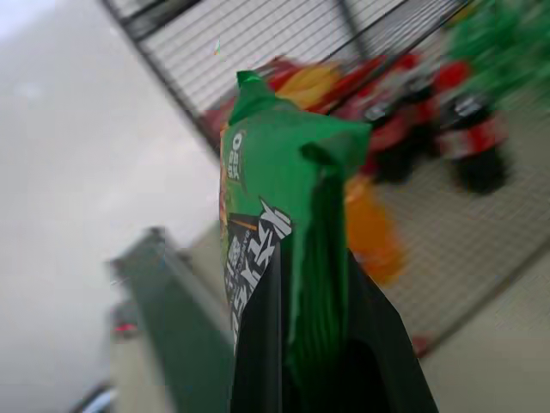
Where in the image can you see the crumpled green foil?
(284, 197)

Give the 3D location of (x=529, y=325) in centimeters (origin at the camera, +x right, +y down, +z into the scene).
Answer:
(20.0, 9.0, 25.8)

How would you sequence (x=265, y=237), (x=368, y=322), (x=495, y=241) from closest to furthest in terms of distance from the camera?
1. (x=368, y=322)
2. (x=265, y=237)
3. (x=495, y=241)

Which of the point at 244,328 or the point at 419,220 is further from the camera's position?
the point at 419,220

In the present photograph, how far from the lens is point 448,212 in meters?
0.39

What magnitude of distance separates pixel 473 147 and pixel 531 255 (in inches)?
5.32

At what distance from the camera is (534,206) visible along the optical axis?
0.33 m

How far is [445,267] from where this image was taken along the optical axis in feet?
1.13

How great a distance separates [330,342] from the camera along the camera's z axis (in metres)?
0.06

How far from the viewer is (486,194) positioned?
1.225 ft

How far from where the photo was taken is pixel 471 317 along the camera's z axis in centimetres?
29.0

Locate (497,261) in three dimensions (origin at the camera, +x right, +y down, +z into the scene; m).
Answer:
(0.211, 0.048, 0.314)

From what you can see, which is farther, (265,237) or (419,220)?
(419,220)

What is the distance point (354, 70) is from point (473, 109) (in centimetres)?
17.3

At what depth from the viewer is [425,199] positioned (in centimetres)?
42.2

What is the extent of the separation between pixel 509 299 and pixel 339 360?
0.956 ft

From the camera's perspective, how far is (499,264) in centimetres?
31.0

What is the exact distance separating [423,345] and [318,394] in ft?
0.92
